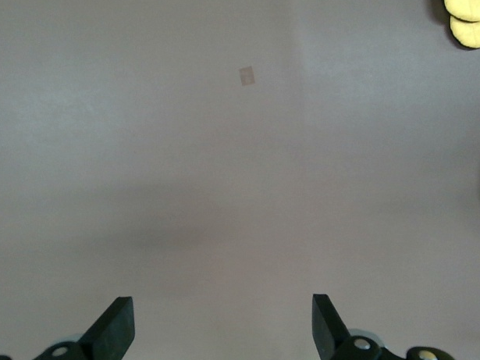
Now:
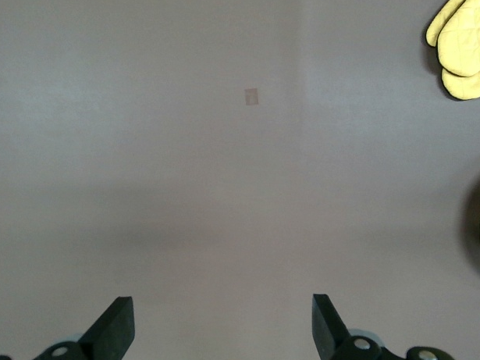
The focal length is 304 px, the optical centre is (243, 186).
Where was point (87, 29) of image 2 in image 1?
[70, 27]
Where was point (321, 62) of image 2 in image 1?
[316, 28]
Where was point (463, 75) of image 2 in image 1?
[474, 20]
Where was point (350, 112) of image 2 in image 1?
[352, 78]
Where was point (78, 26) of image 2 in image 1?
[60, 25]
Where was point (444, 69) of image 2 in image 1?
[452, 17]
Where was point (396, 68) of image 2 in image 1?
[398, 24]
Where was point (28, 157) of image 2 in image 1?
[31, 167]
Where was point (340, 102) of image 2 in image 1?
[341, 69]
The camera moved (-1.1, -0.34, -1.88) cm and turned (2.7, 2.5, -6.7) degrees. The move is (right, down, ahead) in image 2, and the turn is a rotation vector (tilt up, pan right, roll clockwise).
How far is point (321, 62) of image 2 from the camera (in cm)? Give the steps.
Match in image 1: (316, 28)
Lens distortion: small
With the camera's turn undone = (316, 28) rotated by (-2.7, -2.5, 6.7) degrees = (317, 56)
Disparity in y = 56 - 62 = -6 px, too small to triangulate
Depth ≈ 55.2 cm
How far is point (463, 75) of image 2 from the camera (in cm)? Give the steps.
Match in image 1: (474, 20)
Lens distortion: small
With the camera's turn undone = (474, 20) rotated by (-2.7, -2.5, 6.7) degrees = (465, 69)
Disparity in y = 69 - 75 = -6 px, too small to triangulate
Depth ≈ 53.0 cm
